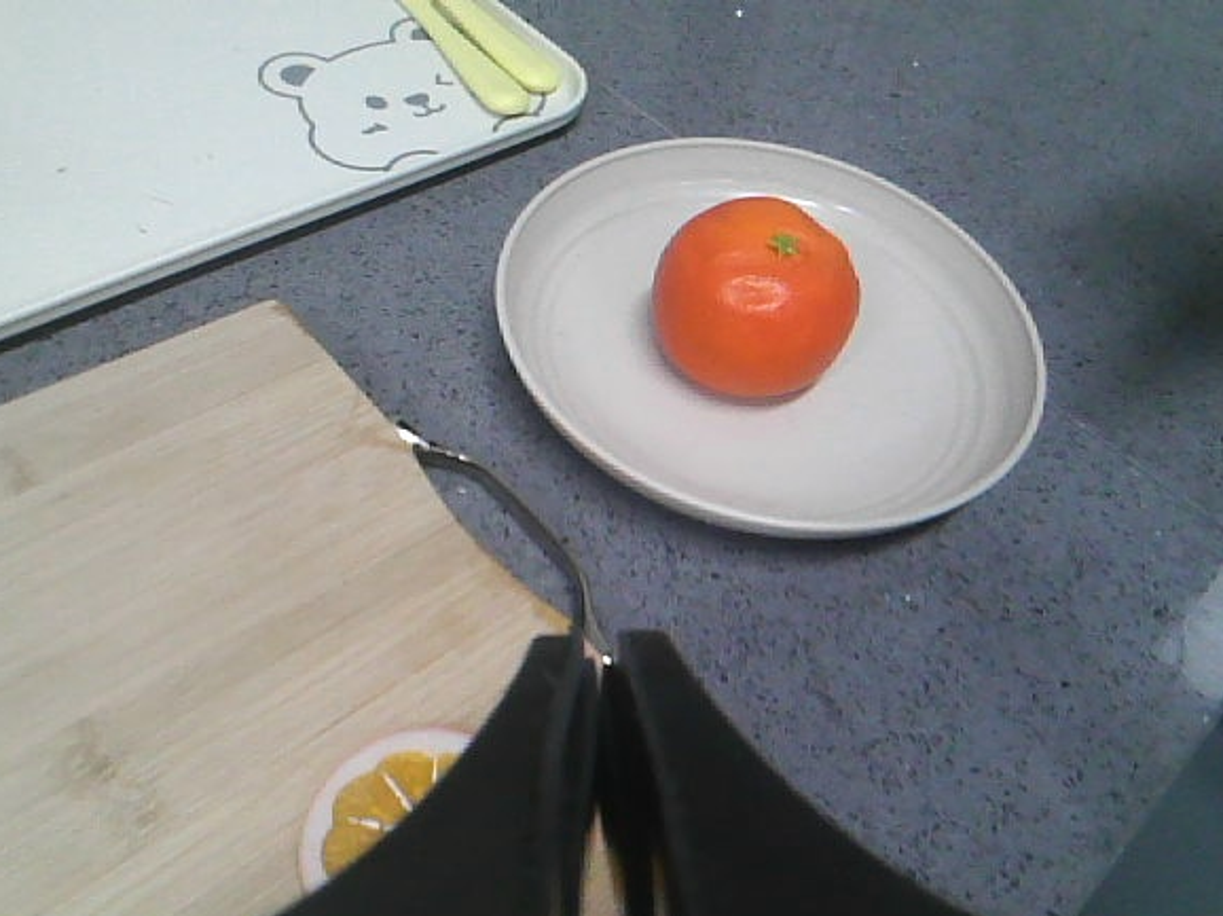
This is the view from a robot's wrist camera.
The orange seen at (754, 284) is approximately 69mm in width.
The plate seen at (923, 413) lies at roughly 385mm from the camera.
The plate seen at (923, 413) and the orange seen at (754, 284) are 91mm apart.
